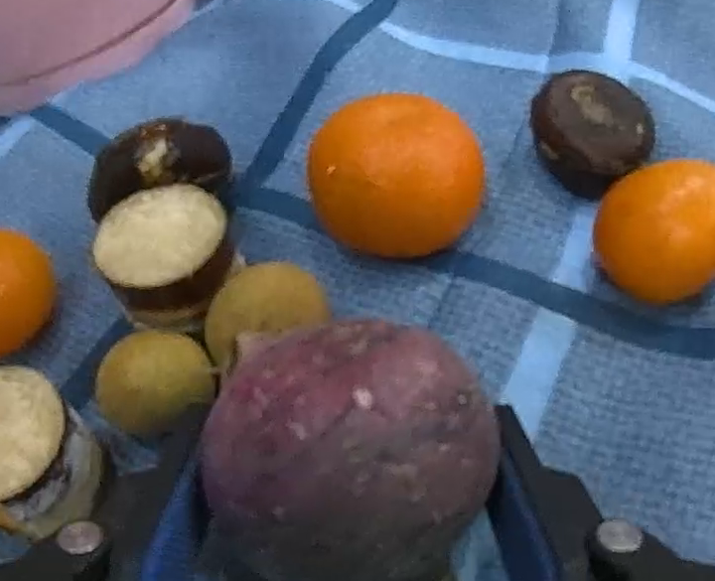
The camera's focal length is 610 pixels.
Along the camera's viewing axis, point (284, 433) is 8.6 centimeters out.
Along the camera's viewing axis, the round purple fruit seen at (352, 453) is 8.4 centimeters out.
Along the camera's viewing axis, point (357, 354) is 9.2 centimeters out.
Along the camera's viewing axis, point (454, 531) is 9.2 centimeters out.
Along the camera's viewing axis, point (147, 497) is 8.8 centimeters out.
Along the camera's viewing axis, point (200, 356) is 13.3 centimeters out.
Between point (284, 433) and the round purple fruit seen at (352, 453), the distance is 1.0 centimeters.
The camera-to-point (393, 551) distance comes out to 8.7 centimeters.
